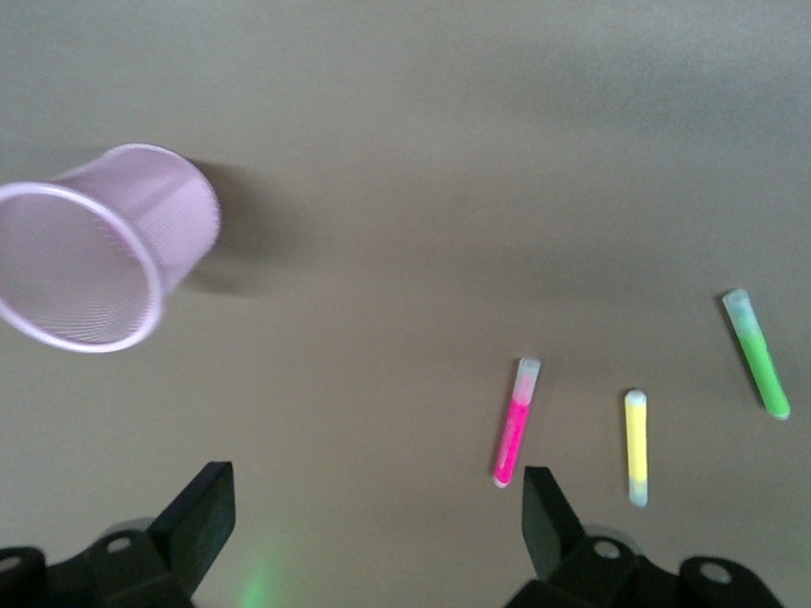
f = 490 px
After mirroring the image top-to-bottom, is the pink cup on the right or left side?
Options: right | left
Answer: left
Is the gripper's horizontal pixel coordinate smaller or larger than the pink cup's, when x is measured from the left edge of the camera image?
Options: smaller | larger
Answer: larger
